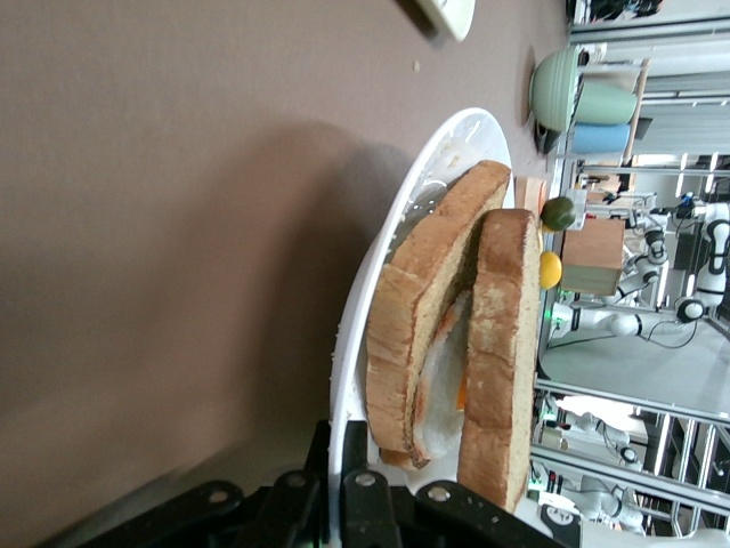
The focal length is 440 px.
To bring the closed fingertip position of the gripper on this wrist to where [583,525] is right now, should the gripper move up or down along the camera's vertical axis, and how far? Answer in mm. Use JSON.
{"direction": "down", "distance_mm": 294}

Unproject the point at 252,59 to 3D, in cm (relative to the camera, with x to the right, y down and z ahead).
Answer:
(-3.5, -6.5, 13.1)

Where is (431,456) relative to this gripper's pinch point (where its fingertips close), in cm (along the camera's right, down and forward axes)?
(3.7, 1.3, 2.3)

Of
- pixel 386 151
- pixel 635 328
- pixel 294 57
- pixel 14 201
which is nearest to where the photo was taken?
pixel 14 201

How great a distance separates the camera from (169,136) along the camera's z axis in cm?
10.9

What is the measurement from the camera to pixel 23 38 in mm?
79

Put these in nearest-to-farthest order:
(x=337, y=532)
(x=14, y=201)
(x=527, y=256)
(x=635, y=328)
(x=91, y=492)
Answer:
1. (x=14, y=201)
2. (x=91, y=492)
3. (x=337, y=532)
4. (x=527, y=256)
5. (x=635, y=328)

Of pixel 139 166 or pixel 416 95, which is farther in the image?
pixel 416 95

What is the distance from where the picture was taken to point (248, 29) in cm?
12.8

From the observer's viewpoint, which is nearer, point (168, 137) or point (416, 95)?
point (168, 137)

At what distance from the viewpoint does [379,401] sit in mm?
162

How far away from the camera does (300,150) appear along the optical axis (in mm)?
158

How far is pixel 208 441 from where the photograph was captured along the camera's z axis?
0.440ft

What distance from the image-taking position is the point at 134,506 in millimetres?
112

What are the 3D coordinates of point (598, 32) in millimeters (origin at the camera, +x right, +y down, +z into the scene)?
(589, -632, 1122)

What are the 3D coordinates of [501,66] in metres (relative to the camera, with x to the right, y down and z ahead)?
(0.136, -0.217, 0.449)

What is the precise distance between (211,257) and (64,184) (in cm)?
4.3

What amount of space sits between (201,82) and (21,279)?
0.06 metres

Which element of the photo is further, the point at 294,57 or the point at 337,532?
the point at 294,57

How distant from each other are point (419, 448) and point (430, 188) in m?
0.11

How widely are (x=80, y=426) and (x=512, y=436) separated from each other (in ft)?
0.46

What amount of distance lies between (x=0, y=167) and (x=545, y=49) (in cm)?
86.3

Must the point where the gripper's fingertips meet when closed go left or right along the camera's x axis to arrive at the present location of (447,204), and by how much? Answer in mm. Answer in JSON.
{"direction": "right", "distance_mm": 42}

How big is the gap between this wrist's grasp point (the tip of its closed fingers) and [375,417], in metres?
0.02

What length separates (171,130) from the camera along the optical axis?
109 millimetres

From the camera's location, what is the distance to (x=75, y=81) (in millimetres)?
88

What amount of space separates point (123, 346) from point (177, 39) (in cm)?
7.6
